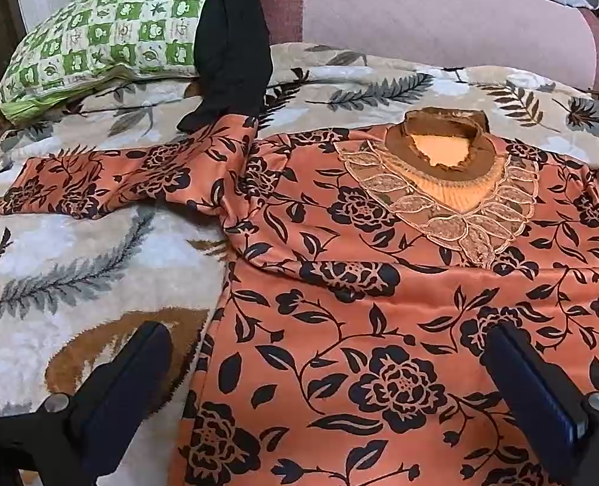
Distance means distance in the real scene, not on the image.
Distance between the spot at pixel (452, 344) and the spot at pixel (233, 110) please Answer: 41.4 centimeters.
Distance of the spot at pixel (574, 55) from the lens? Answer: 50.7 centimeters.
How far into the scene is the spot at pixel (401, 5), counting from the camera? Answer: 53.9 centimeters.
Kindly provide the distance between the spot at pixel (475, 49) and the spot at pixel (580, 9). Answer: 35.3 centimeters.
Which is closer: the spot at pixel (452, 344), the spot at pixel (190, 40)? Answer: The spot at pixel (452, 344).
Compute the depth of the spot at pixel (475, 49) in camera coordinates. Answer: 54.4 centimeters.
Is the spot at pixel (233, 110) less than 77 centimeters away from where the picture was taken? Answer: Yes.
